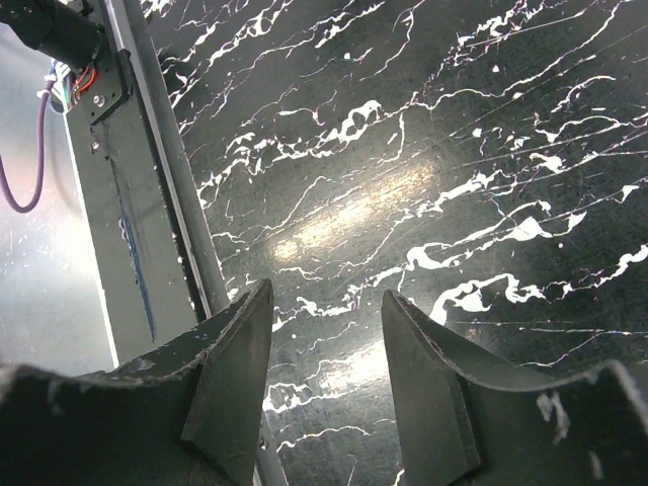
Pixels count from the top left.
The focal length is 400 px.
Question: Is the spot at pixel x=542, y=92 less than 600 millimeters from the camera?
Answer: yes

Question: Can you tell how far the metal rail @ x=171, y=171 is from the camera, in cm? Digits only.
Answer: 42.8

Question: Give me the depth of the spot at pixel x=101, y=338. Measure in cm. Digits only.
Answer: 44.2

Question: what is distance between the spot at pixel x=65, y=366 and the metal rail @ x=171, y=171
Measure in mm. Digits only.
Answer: 268

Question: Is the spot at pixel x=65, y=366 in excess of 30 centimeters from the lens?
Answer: yes

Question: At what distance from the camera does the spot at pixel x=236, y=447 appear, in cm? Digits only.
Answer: 10.0

